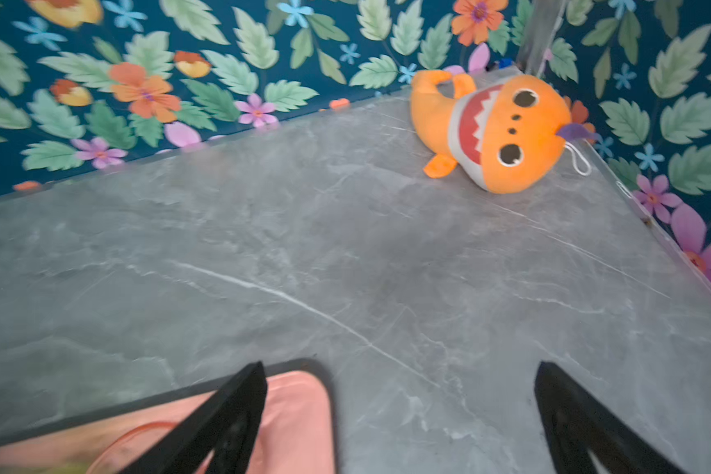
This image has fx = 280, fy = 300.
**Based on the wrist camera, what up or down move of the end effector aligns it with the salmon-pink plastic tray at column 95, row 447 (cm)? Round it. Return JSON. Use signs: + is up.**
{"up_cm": -20}

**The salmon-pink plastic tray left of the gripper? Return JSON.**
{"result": true}

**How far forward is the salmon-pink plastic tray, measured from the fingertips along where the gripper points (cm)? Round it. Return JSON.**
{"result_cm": 8}

